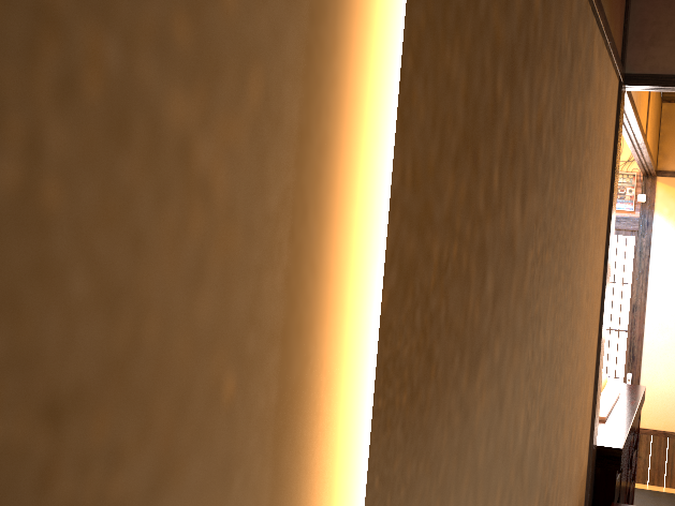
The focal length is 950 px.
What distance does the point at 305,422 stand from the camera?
3.41 feet

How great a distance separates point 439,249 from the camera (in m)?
1.27

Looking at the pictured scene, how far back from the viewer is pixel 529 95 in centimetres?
183

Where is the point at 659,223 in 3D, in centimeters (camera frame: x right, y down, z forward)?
(255, -23, 736)

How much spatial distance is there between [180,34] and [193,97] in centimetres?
5

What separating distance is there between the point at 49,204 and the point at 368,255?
2.13ft

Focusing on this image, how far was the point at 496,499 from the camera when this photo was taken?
72.2 inches

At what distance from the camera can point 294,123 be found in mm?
942

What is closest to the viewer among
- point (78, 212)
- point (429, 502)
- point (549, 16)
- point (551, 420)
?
point (78, 212)

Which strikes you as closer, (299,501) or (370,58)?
(299,501)

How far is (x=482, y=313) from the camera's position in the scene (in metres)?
1.57

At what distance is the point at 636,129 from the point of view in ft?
16.1

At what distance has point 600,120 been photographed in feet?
10.2

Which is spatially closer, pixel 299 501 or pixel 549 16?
pixel 299 501

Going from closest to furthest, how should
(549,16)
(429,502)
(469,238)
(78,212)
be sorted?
(78,212) < (429,502) < (469,238) < (549,16)

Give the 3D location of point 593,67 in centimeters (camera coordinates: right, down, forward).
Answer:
(77, -56, 282)

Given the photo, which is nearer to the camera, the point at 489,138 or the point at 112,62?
the point at 112,62

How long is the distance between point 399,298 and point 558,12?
120 centimetres

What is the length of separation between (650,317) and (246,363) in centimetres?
699

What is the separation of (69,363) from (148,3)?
253 mm

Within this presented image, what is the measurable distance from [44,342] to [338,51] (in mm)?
552

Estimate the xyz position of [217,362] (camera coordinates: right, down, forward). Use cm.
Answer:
(-10, 9, 83)

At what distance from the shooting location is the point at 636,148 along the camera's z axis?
583 cm
